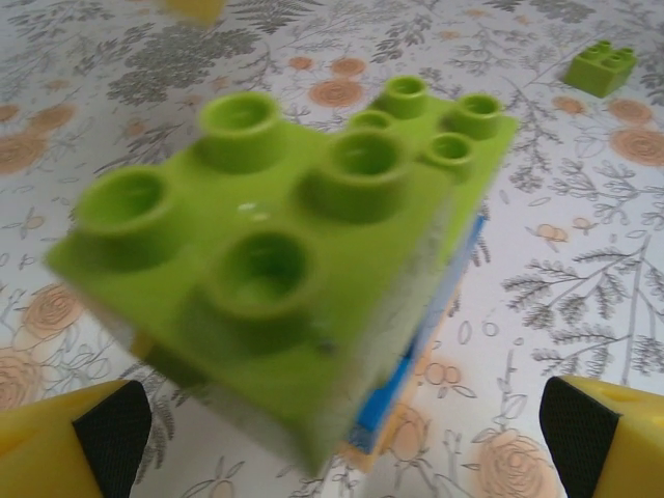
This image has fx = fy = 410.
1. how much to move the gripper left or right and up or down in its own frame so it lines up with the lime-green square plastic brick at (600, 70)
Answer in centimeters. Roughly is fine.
Move the gripper 18 centimeters right and 6 centimeters up.
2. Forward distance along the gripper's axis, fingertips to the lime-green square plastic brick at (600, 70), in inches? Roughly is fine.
That'd be 9 inches.
